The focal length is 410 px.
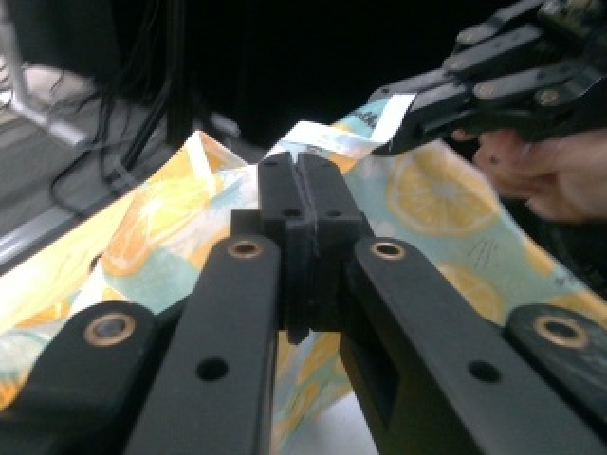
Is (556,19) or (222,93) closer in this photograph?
(556,19)

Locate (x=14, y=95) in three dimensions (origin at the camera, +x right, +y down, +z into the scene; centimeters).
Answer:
(-115.9, -53.0, 154.1)

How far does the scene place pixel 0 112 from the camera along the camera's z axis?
158.1cm

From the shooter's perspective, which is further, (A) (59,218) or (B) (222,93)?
(B) (222,93)

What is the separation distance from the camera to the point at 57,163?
4.826ft

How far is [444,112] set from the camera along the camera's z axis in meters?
0.184

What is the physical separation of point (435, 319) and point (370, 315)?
0.013 m

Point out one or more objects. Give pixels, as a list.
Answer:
- fabric (148, 218)

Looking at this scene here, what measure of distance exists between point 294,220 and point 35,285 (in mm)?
510

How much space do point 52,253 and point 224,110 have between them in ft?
4.683

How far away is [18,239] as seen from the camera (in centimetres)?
118.1

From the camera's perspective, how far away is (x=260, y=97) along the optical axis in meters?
1.699

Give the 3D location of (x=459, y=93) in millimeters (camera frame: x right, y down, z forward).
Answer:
(66, -57, 182)

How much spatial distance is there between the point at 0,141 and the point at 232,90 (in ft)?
3.062

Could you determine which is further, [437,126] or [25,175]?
[25,175]

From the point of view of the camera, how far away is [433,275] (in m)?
0.077

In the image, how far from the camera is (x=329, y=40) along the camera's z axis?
1443mm

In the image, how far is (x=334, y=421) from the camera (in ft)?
1.425
